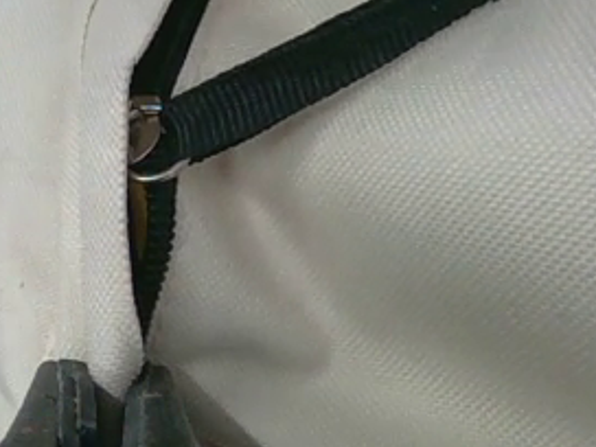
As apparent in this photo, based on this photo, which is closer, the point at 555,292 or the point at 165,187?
the point at 555,292

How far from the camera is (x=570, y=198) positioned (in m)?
0.117

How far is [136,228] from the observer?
0.140 metres

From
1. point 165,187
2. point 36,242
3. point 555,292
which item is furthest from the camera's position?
point 36,242

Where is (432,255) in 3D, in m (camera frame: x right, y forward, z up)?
(0.017, 0.128, -0.004)

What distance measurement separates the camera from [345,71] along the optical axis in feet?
0.438

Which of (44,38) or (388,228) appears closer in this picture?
(388,228)

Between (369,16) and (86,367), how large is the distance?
63mm

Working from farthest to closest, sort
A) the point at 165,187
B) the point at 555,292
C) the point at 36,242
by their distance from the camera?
the point at 36,242 → the point at 165,187 → the point at 555,292

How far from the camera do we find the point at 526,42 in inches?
5.00

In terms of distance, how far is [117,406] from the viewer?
124 millimetres

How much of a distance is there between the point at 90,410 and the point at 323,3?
2.76 inches

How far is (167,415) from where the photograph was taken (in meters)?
0.115

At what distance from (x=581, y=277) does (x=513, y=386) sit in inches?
0.70

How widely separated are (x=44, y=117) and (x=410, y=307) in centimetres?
8.0

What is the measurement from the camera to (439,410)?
5.16 inches

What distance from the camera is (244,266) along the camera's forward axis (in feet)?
0.468

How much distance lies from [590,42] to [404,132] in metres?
0.025

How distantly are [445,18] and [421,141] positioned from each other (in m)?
0.017

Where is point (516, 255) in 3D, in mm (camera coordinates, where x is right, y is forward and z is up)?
(26, 121, -4)

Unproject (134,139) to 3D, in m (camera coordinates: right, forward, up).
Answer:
(-0.024, 0.138, 0.012)

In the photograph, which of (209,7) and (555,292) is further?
(209,7)

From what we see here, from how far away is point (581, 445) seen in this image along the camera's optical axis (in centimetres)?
12.2
